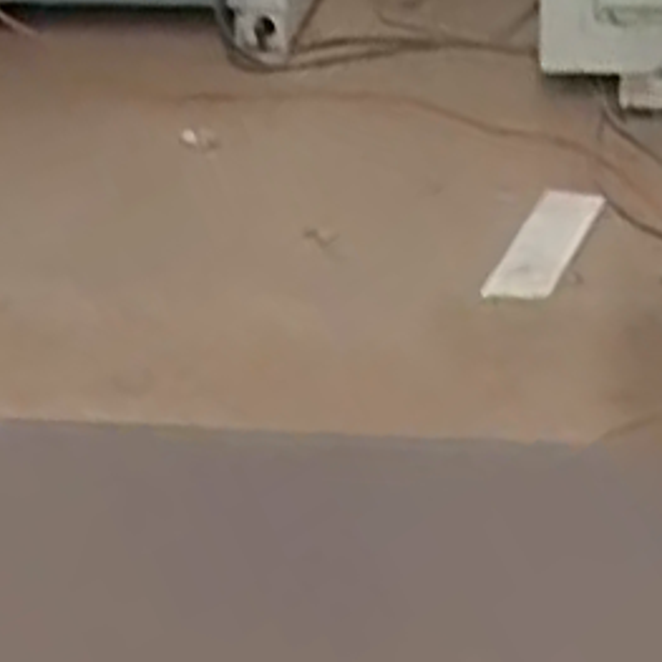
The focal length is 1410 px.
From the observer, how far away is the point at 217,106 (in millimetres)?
2490

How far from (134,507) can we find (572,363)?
1081 millimetres

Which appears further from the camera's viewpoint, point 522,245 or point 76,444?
point 522,245

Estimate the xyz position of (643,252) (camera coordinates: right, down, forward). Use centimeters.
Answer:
(45.8, -11.5, 205.9)

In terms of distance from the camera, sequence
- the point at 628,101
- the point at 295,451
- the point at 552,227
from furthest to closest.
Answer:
1. the point at 628,101
2. the point at 552,227
3. the point at 295,451

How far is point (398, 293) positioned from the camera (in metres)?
2.028

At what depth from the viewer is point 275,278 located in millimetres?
2079

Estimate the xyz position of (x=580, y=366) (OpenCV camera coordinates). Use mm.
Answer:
(327, 46, 1840)

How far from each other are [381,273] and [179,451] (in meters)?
1.214

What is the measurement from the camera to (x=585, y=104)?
243.8 cm

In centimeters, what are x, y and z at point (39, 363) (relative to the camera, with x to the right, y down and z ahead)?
(-40.2, 4.6, 199.5)

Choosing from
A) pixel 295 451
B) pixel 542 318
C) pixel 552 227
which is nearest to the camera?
pixel 295 451

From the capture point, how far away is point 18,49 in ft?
8.562

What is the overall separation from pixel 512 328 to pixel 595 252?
0.231 metres

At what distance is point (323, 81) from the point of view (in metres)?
2.579

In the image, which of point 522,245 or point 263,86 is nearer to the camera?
point 522,245

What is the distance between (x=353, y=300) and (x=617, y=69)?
0.669 m

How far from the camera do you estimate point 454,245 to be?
210.2cm

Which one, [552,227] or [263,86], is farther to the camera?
[263,86]

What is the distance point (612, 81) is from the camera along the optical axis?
2.370 m

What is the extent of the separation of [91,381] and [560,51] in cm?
101.7

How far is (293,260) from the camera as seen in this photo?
2.113 meters

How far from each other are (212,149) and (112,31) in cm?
44.8
